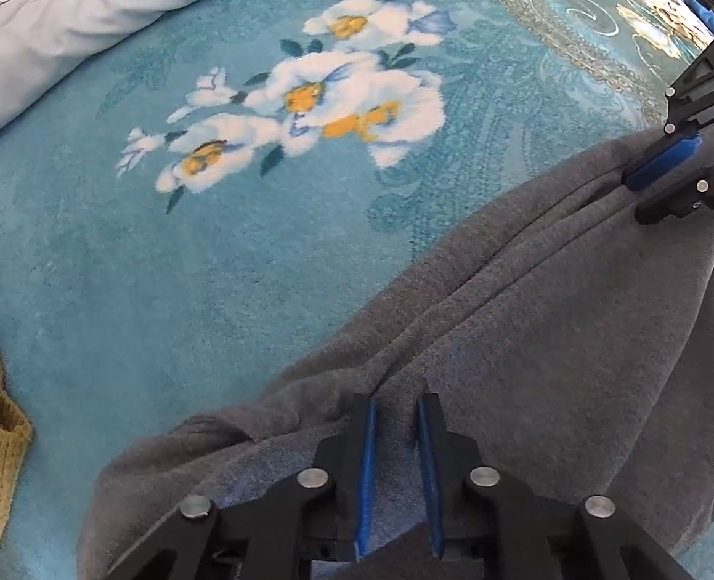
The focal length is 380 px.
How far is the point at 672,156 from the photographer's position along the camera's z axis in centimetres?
14.3

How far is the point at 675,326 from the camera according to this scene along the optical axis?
135mm

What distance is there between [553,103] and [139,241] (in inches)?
10.07

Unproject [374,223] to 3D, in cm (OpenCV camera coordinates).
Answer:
(0.8, -3.1, 17.4)

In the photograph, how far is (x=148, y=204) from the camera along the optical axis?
177 mm

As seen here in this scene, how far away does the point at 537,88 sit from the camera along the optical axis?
0.202 meters

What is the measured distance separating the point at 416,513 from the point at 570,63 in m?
0.300

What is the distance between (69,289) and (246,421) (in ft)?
0.428

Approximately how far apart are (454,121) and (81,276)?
0.725 feet

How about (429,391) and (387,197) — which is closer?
(429,391)

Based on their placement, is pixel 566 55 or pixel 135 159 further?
pixel 566 55

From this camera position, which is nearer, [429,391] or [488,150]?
[429,391]

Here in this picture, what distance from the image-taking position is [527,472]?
12.4 centimetres

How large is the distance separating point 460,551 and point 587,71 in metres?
0.304

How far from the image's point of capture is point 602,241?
154 mm

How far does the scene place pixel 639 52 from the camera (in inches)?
9.02

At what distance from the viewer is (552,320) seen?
144 mm

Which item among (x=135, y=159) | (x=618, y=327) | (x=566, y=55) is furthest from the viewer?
(x=566, y=55)

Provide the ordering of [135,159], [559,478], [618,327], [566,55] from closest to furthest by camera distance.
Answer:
[559,478]
[618,327]
[135,159]
[566,55]

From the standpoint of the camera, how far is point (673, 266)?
0.486 feet

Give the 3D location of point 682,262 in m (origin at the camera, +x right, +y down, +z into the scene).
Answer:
(0.173, -0.018, 0.147)

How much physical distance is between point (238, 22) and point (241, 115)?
4.01 inches

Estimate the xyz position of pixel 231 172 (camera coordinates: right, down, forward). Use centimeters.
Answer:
(-6.5, -6.1, 18.2)
